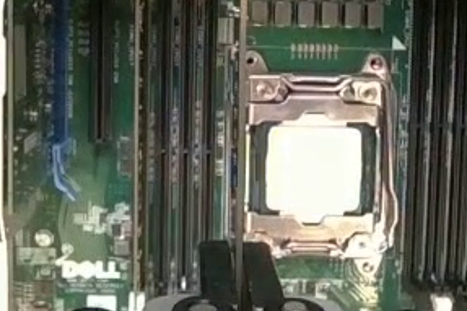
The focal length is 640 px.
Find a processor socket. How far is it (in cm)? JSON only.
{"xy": [322, 196], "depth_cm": 28.6}
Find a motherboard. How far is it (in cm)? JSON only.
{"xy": [87, 61], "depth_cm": 28.9}
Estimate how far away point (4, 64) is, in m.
0.219
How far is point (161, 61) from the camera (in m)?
0.285
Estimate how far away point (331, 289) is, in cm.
29.3
